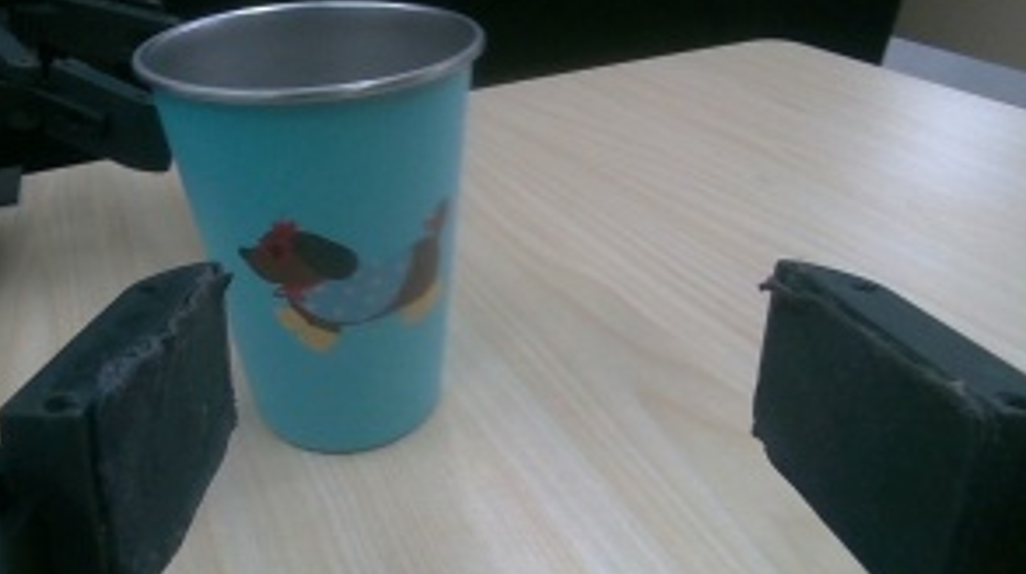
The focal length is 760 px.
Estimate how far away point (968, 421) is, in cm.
6.5
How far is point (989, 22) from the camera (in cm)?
139.5
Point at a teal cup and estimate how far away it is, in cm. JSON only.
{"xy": [320, 246], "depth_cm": 18.0}
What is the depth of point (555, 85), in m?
0.49
